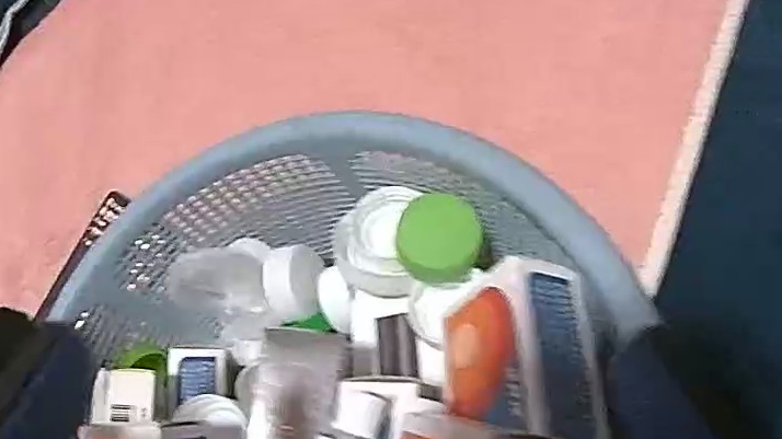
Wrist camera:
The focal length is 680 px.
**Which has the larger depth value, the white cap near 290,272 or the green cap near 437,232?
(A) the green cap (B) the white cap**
B

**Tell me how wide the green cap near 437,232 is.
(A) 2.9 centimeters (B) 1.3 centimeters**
A

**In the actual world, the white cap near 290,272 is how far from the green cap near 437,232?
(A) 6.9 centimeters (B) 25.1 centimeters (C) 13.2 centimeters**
A

